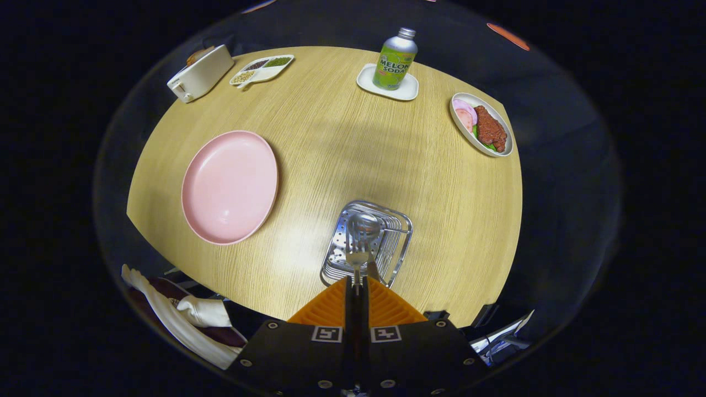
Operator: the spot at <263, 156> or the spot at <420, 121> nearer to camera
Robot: The spot at <263, 156>, by the look of it.
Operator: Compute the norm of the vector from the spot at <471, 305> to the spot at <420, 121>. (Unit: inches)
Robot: They're about 16.9 inches apart.
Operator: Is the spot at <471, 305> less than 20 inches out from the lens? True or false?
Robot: True
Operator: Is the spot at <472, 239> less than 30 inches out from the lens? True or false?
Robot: True
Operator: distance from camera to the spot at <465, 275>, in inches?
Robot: Roughly 10.2 inches.
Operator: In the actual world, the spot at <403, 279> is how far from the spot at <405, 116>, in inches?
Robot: Just about 12.8 inches.
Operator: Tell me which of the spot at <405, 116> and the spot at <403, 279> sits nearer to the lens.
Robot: The spot at <403, 279> sits closer.
